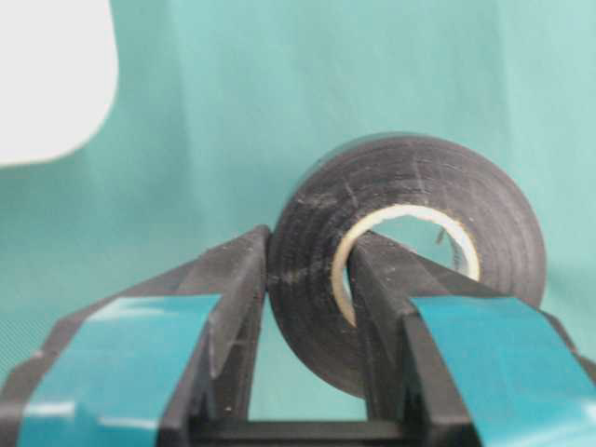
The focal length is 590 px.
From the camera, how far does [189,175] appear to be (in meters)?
0.241

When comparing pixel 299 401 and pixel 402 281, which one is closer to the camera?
pixel 402 281

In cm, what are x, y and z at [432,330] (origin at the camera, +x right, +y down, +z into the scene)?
(2.0, 1.5, 8.1)

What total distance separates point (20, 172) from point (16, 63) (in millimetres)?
44

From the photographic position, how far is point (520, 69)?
23.4cm

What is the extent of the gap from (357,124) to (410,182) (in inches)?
3.74

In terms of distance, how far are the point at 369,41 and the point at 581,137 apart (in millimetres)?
93

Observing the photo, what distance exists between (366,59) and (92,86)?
0.346ft

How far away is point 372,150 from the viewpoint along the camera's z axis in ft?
0.481

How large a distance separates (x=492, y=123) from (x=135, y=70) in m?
0.145

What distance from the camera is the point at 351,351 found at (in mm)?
155

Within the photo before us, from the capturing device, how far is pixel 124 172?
0.793 feet

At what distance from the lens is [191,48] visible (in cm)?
23.8

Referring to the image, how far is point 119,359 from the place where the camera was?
0.243 feet

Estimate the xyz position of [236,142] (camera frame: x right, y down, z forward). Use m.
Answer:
(-0.021, -0.031, 0.240)

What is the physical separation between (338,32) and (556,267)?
5.06 inches

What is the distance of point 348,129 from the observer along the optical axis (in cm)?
23.8

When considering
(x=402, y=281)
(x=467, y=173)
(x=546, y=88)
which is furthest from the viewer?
(x=546, y=88)

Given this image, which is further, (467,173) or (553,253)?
(553,253)

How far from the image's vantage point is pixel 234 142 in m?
0.240

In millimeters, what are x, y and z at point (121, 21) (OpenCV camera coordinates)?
(-67, -80, 238)

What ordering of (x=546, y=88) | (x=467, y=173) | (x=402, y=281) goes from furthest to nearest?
1. (x=546, y=88)
2. (x=467, y=173)
3. (x=402, y=281)
